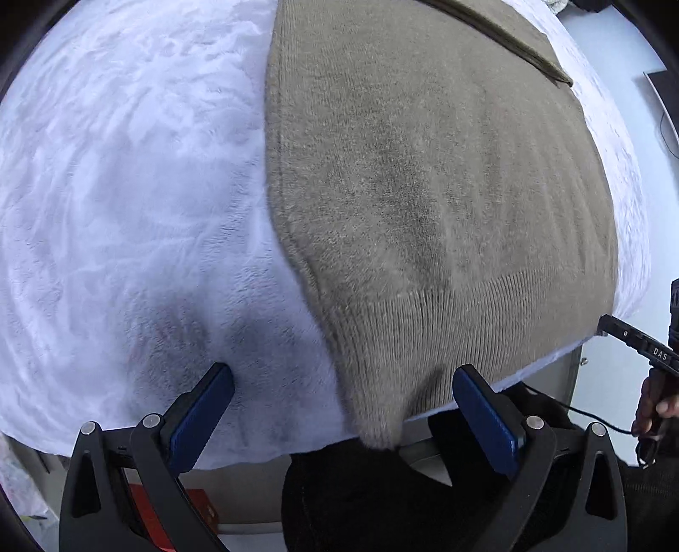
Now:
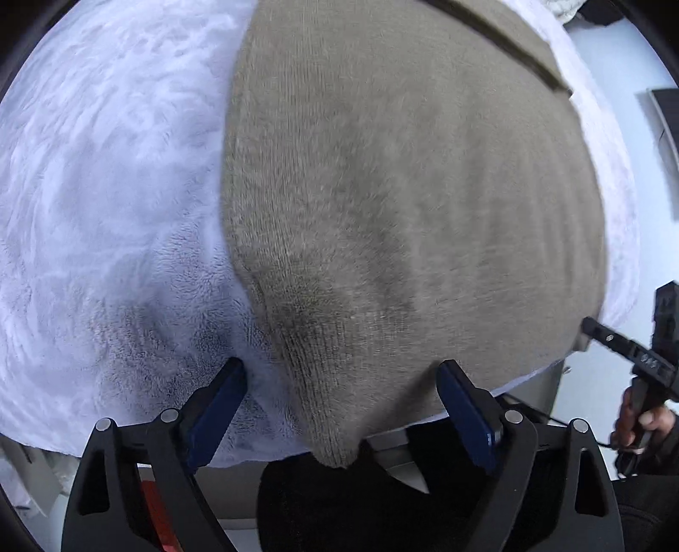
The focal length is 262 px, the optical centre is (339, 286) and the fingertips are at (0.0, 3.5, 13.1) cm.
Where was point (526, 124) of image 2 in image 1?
[532, 116]
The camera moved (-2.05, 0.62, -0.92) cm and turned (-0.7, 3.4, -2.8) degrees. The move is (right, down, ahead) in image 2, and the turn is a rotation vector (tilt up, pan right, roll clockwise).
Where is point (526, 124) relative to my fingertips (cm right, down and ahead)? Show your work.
In image 1: (532, 116)
Lens distortion: too large to triangulate
Depth ≈ 15.8 cm
Right of the camera ≈ 17.1 cm
Down from the camera ≈ -14.8 cm
From the fingertips = (right, down, depth) − fingertips = (17.1, -14.8, 15.8) − (0.0, 3.5, 13.1) = (17.1, -18.3, 2.7) cm
Between the fingers? no
